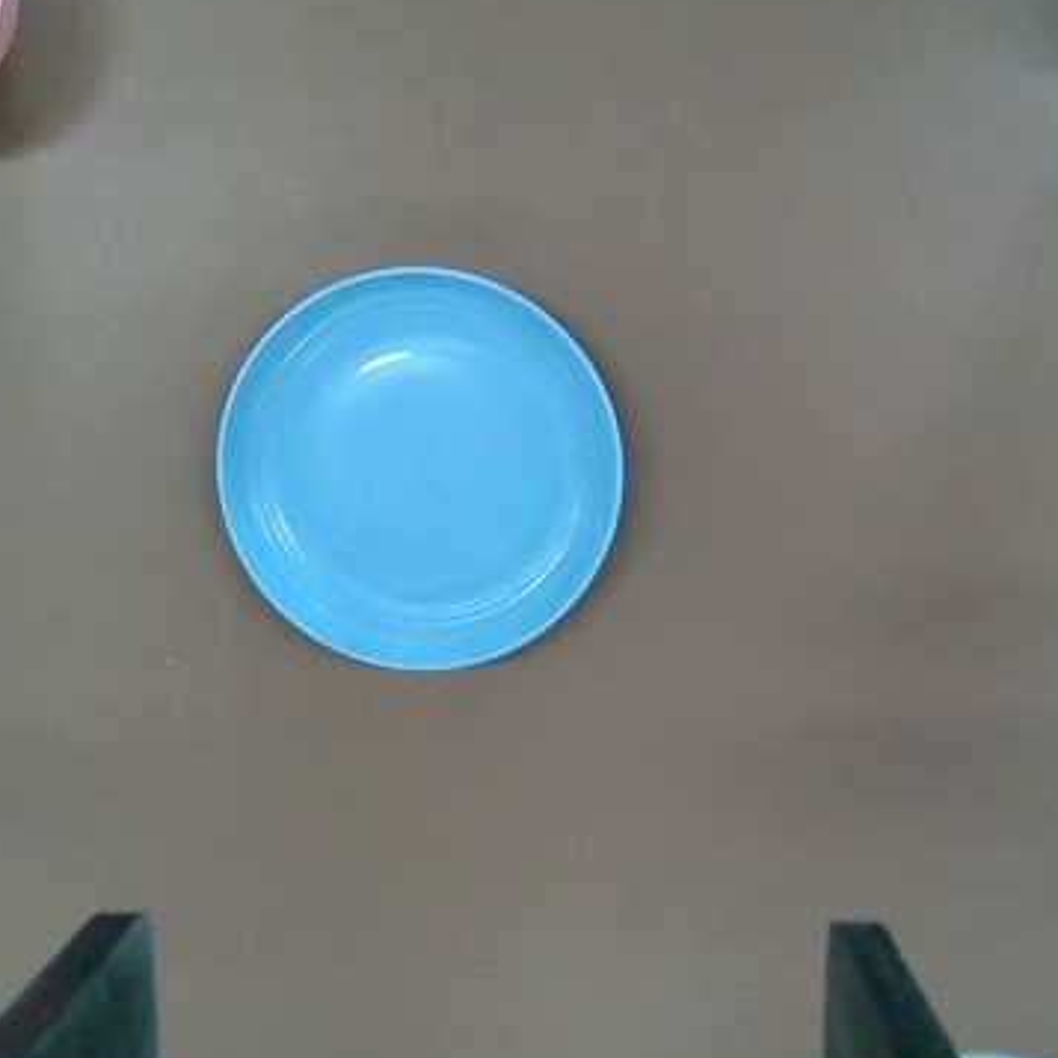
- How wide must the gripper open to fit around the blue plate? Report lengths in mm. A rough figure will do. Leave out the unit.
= 199
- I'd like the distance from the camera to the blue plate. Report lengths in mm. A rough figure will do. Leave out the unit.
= 576
